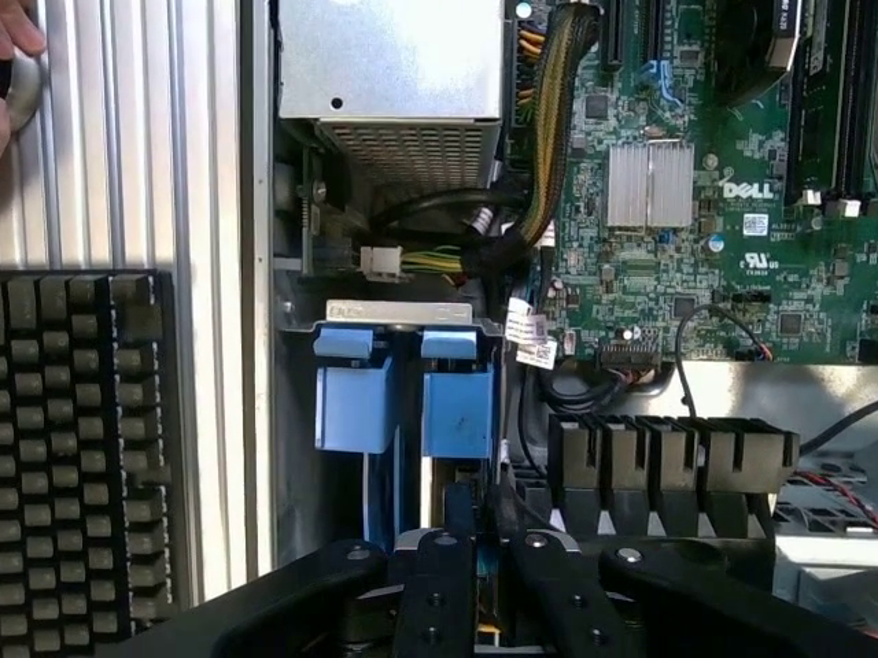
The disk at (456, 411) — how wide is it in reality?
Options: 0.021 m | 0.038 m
0.021 m
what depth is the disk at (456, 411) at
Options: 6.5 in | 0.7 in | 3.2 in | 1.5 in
6.5 in
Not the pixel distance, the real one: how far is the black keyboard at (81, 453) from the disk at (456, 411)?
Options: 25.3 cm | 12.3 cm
25.3 cm
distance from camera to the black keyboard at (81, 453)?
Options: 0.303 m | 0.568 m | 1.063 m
0.303 m
